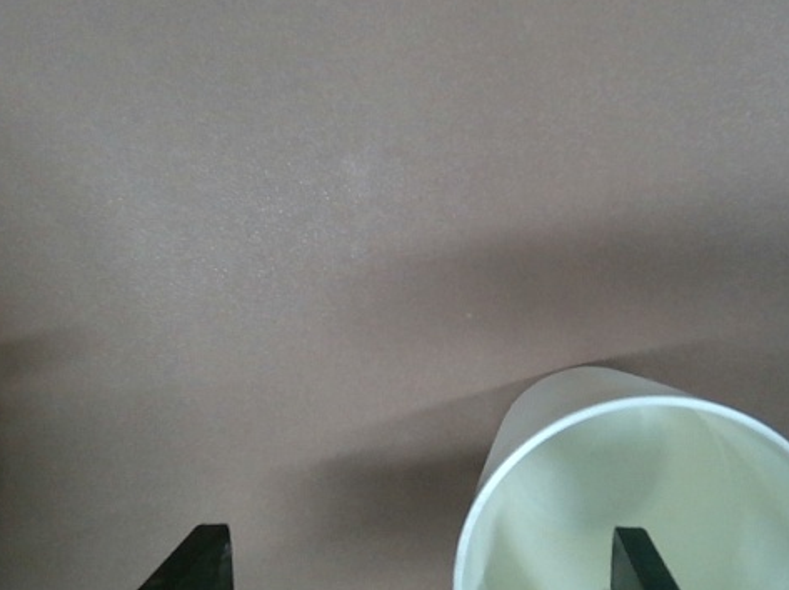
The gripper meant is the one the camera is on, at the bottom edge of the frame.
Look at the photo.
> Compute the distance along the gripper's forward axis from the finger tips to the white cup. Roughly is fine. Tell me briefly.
4 centimetres or so.
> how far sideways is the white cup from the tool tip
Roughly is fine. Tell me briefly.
Maybe 5 centimetres to the right.
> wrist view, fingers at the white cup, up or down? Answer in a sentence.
Head up to aim at the white cup.
